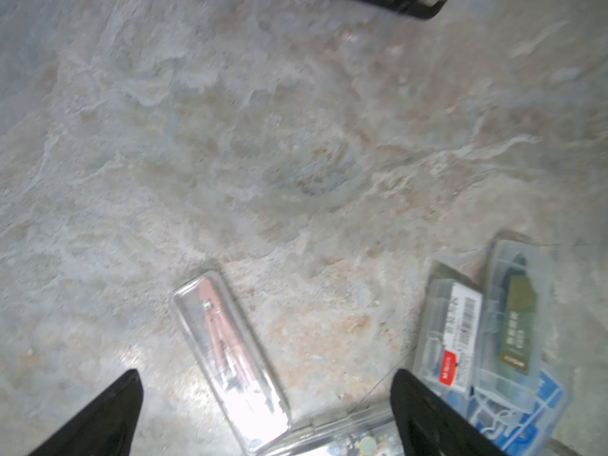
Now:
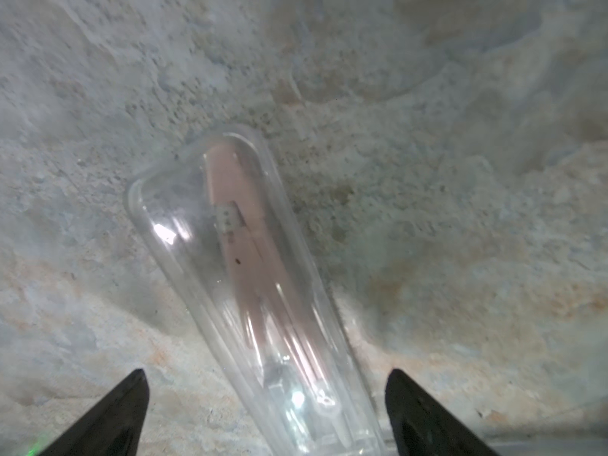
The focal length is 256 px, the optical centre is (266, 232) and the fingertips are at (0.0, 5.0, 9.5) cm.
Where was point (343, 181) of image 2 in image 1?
[250, 286]
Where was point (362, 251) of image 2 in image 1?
[263, 314]
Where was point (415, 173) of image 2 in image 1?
[275, 281]
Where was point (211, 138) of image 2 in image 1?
[200, 276]
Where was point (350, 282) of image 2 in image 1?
[261, 329]
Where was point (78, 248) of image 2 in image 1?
[136, 330]
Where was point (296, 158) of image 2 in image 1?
[232, 280]
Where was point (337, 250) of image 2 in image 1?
[253, 315]
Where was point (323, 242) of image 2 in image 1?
[247, 312]
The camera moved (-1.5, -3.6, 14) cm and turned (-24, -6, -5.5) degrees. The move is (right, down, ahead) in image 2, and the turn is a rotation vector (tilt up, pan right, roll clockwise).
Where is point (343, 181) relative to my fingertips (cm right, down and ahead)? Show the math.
In image 1: (250, 286)
Lens distortion: small
Corrected for the turn = (250, 286) rotated by (24, 6, 5.5) degrees = (277, 177)
Parallax in x = 277 - 343 = -66 px
Pixels from centre = 277 - 266 = 11 px
Depth = (focal length × move right - pixels from centre × move ahead) / parallax = (256 × (-1.5) - 11 × 14) / (-66) = (-384 - 154) / (-66) = -538 / (-66) = 8.2 cm
Right of the camera = (x - centre x) × depth / focal length = (343 - 266) × 8.2 / 256 = 2.5 cm
Down from the camera = (y - centre y) × depth / focal length = (181 - 232) × 8.2 / 256 = -1.6 cm
Offset = (right, down, depth) - fingertips = (2.5, -1.6, 8.2) - (0.0, 5.0, 9.5) = (2.5, -6.6, -1.3) cm
Between the fingers? no
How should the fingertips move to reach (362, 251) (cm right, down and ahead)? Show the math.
In image 1: (263, 314)
Lens distortion: small
Corrected for the turn = (263, 314) rotated by (24, 6, 5.5) degrees = (287, 205)
Parallax in x = 287 - 362 = -75 px
Pixels from centre = 287 - 266 = 21 px
Depth = (focal length × move right - pixels from centre × move ahead) / parallax = (256 × (-1.5) - 21 × 14) / (-75) = (-384 - 294) / (-75) = -678 / (-75) = 9.0 cm
Right of the camera = (x - centre x) × depth / focal length = (362 - 266) × 9.0 / 256 = 3.4 cm
Down from the camera = (y - centre y) × depth / focal length = (251 - 232) × 9.0 / 256 = 0.7 cm
Offset = (right, down, depth) - fingertips = (3.4, 0.7, 9.0) - (0.0, 5.0, 9.5) = (3.4, -4.3, -0.5) cm
Between the fingers? no
